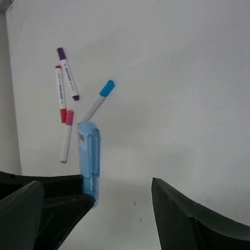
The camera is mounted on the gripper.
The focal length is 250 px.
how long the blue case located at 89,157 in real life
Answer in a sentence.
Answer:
In the real world, the longest dimension of the blue case located at 89,157 is about 71 mm.
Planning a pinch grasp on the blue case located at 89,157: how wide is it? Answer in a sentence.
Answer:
The blue case located at 89,157 measures 18 mm across.
